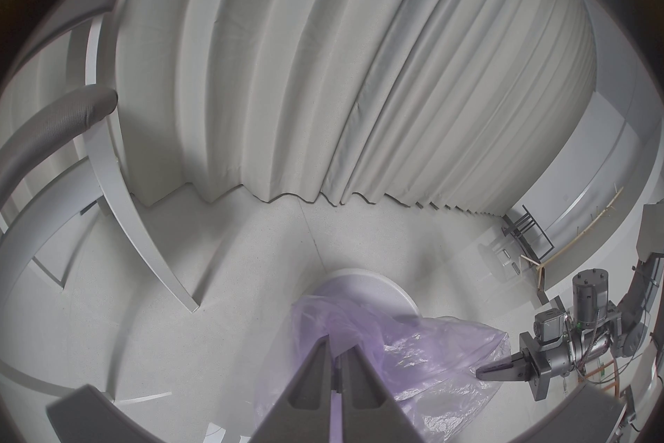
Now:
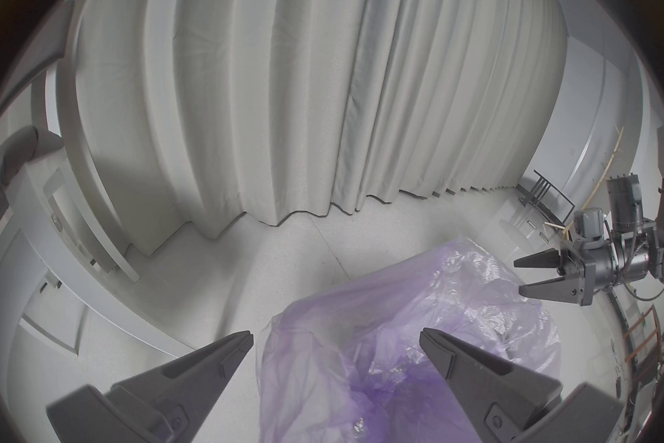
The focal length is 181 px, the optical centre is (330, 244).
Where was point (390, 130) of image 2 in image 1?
[387, 139]
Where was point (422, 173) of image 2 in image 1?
[409, 184]
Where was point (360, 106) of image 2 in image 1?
[363, 114]
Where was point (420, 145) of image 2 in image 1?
[412, 158]
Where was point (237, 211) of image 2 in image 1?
[235, 182]
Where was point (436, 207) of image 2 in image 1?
[417, 218]
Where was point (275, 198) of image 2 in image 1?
[271, 178]
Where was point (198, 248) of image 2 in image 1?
[194, 208]
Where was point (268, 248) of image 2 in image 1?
[257, 220]
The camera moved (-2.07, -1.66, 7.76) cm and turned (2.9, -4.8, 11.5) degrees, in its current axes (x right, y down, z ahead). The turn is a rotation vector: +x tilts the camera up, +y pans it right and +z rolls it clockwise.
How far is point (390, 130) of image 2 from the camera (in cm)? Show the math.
Same point in image 1: (387, 139)
Lens distortion: too large to triangulate
Estimated depth: about 57.5 cm
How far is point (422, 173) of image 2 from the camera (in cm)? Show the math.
Same point in image 1: (409, 184)
Lens distortion: too large to triangulate
Estimated depth: about 78.2 cm
